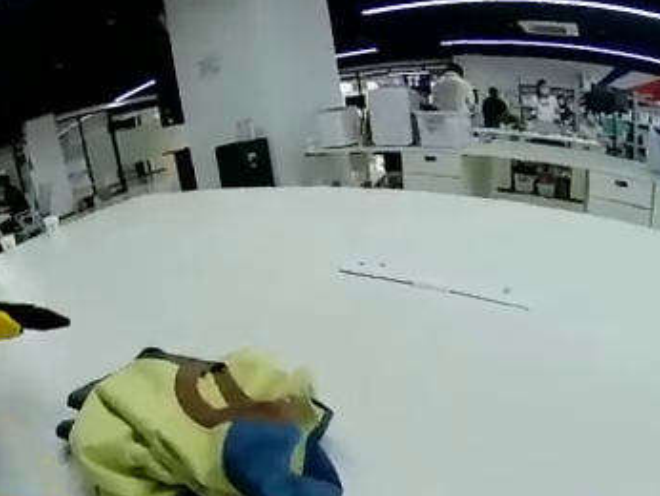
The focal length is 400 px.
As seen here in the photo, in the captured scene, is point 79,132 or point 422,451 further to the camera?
point 79,132

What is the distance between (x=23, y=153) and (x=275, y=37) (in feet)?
15.018

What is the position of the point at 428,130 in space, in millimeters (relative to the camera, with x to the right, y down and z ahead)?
(619, -747, 2409)

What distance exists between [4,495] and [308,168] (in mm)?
3064

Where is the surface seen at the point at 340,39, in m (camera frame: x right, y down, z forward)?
(0.263, -3.372, 5.852)

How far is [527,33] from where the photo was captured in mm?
5132

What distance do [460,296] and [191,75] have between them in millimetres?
3325

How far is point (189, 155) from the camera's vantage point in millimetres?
3415

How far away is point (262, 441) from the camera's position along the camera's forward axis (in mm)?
218

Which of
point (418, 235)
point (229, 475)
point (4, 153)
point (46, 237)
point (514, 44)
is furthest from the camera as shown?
point (514, 44)

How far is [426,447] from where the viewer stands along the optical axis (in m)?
0.279

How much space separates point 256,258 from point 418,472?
0.537m

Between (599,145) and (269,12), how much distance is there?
421.4cm

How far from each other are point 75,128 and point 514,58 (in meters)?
6.911

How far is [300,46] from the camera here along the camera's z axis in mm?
3063

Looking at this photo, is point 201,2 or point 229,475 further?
point 201,2

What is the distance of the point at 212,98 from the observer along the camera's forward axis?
3081 mm

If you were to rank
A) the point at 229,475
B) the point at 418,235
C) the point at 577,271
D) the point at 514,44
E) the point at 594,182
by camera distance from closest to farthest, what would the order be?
the point at 229,475
the point at 577,271
the point at 418,235
the point at 594,182
the point at 514,44

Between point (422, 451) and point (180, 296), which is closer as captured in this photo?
point (422, 451)

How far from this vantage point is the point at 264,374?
1.142 feet

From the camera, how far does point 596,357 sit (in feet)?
1.190

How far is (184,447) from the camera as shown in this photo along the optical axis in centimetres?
22.2

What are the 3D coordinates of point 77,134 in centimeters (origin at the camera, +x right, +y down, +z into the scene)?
(-378.7, -197.3, 522.5)
